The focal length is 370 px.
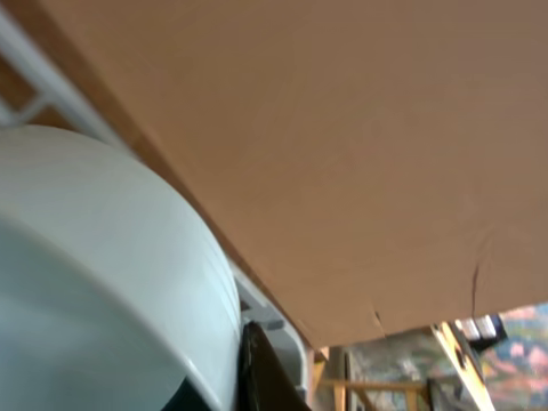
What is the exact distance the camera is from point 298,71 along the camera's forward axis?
32.3cm

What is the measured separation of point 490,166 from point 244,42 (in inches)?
9.90

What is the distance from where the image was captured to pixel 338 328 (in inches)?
21.98

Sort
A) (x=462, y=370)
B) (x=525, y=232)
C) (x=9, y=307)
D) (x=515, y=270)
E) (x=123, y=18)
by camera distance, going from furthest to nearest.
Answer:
(x=462, y=370), (x=515, y=270), (x=525, y=232), (x=123, y=18), (x=9, y=307)

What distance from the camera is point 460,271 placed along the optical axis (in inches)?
17.89

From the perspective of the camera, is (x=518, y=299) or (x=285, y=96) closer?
(x=285, y=96)

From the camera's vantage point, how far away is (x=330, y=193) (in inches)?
16.00

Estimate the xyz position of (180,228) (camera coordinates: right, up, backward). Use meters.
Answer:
(-0.024, -0.006, -0.093)

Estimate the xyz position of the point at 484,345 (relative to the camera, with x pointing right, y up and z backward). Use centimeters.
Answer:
(108.7, -72.8, -203.8)

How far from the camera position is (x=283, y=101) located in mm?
343

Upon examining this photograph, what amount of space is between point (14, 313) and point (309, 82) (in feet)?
0.92

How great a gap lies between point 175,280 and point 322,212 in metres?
0.36

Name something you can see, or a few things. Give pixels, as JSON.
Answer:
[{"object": "bowl", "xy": [45, 251]}]

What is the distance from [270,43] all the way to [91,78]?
17.8 centimetres

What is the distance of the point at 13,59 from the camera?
17.4cm

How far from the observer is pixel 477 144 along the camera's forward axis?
1.151 feet

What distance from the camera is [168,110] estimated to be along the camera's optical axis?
36.4cm

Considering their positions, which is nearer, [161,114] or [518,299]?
[161,114]
